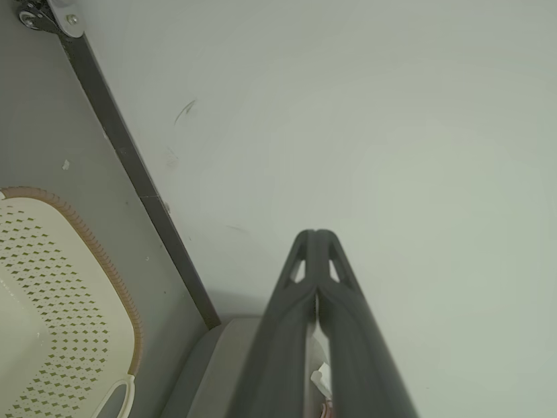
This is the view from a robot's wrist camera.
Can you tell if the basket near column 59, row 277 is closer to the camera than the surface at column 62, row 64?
Yes

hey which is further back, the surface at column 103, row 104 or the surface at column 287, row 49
surface at column 103, row 104

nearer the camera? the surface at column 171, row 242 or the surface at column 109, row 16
surface at column 109, row 16

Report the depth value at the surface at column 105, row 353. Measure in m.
0.462

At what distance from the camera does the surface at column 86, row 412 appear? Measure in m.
0.410

